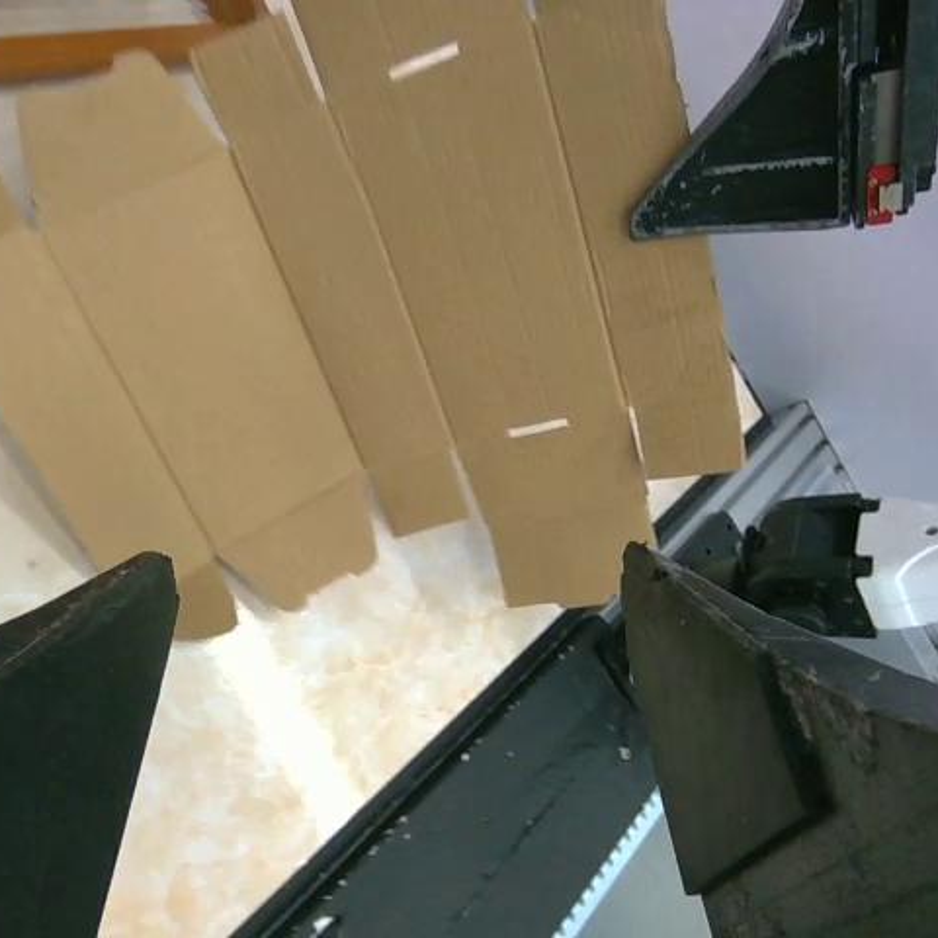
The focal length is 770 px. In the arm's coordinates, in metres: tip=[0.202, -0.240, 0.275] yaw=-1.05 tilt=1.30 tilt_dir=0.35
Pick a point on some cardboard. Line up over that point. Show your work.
Cardboard: pixel (290, 155)
Spot straight below the gripper: (111, 688)
Gap right in the image ≈ 0.014 m
Gap up in the image ≈ 0.205 m
Image right, in the arm's axes = (cos(yaw), sin(yaw)) = (cos(-1.05), sin(-1.05)) = (0.498, -0.867)
Image up, in the arm's axes = (-sin(yaw), cos(yaw)) = (0.867, 0.498)
Move = gap right × image right + gap up × image up = 0.014 × (0.498, -0.867) + 0.205 × (0.867, 0.498) = (0.185, 0.090) m
Target = tip + move = (0.202, -0.240) + (0.185, 0.090) = (0.387, -0.150) m
Distance to move = √(0.185² + 0.090²) = 0.206 m
Lined up before the move (within 0.02 m)? 0.206 ≥ 0.02, so no
